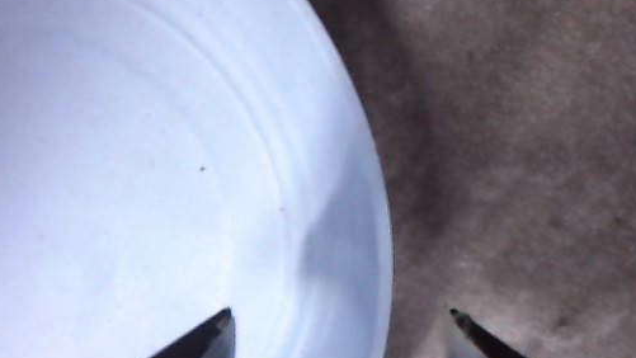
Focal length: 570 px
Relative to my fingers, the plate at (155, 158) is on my left.
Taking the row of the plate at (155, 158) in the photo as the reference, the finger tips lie below it.
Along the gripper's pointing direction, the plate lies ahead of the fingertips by 32mm.
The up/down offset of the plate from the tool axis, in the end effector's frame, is 31mm up.
